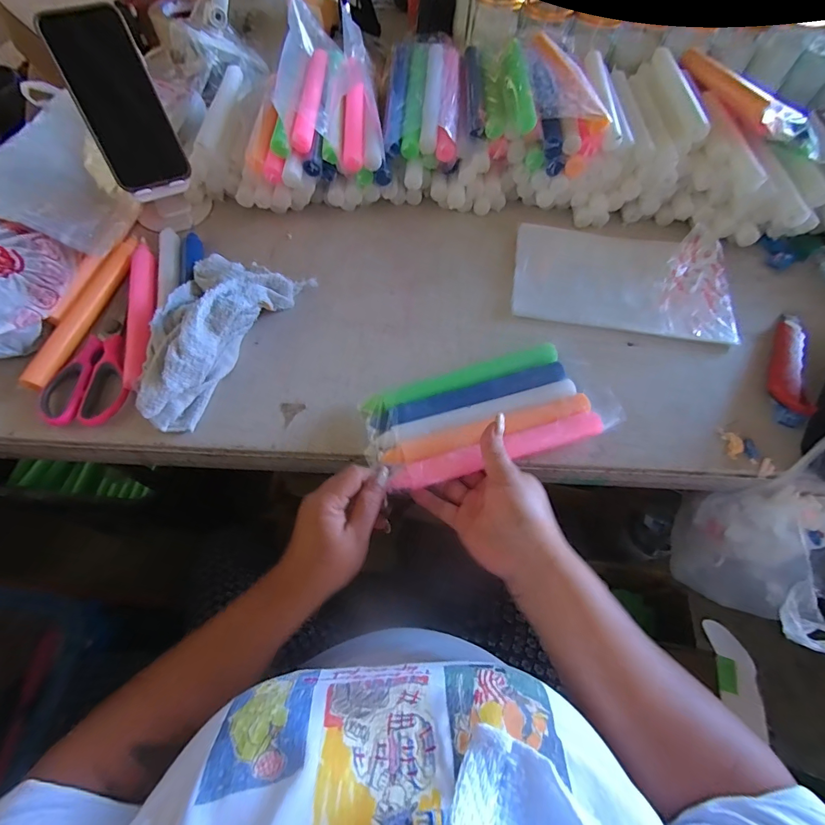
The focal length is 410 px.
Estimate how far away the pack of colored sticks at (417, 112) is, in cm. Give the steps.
Endpoints: (427, 41), (418, 167)
Actual span ≈ 16.9 cm
Span in the image = √((427 - 418)² + (167 - 41)²) = 126 px
Depth = focal length · actual span / span in the image = 410 · 16.9 / 126 = 55.0 cm
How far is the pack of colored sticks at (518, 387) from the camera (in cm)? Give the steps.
Endpoints: (368, 462), (608, 390)
Actual span ≈ 23.9 cm
Span in the image = √((608 - 368)² + (462 - 390)²) = 251 px
Depth = focal length · actual span / span in the image = 410 · 23.9 / 251 = 39.0 cm
